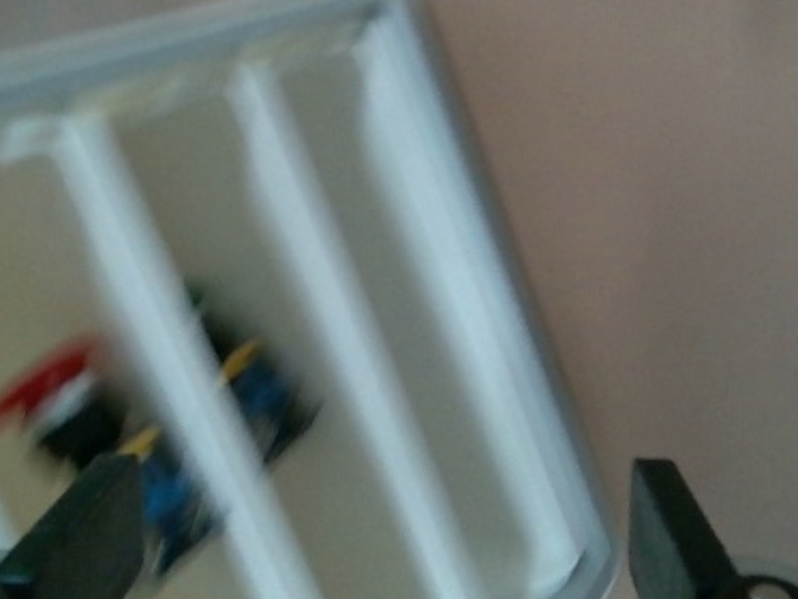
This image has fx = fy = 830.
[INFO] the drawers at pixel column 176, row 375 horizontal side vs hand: Left.
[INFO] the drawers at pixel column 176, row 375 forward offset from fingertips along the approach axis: 7.7 cm.
